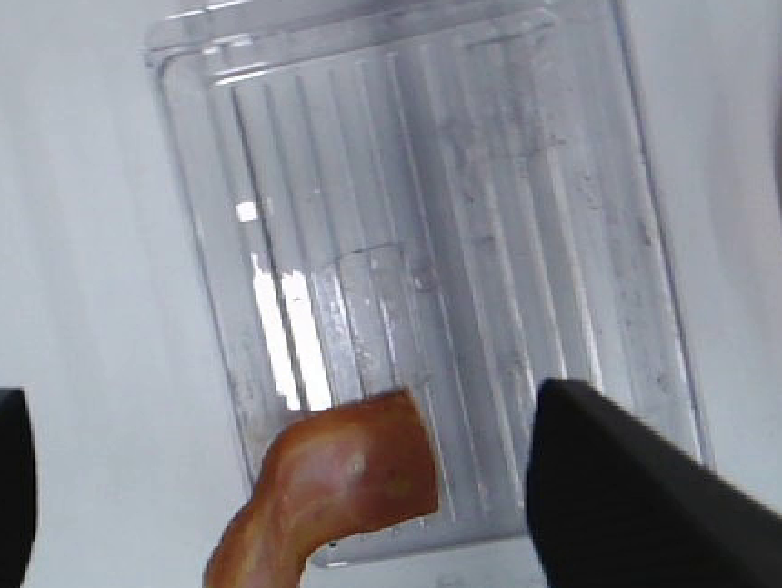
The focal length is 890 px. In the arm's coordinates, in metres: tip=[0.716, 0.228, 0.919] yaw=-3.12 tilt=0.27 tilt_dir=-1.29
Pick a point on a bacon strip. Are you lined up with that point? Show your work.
Bacon strip: pixel (348, 470)
Where the gripper would land: (306, 248)
Error right in the picture ≈ 0.016 m
Error up in the picture ≈ -0.074 m
Picture right, in the arm's axes = (cos(yaw), sin(yaw)) = (cos(-3.12), sin(-3.12)) = (-1.000, -0.022)
Picture up, in the arm's axes = (-sin(yaw), cos(yaw)) = (0.022, -1.000)
Move = error right × picture right + error up × picture up = 0.016 × (-1.000, -0.022) + (-0.074) × (0.022, -1.000) = (-0.018, 0.074) m
New position = tip + move = (0.716, 0.228) + (-0.018, 0.074) = (0.698, 0.302) m
Distance to move = √((-0.018)² + 0.074²) = 0.076 m
Lined up (within 0.02 m)? 0.076 ≥ 0.02, so no
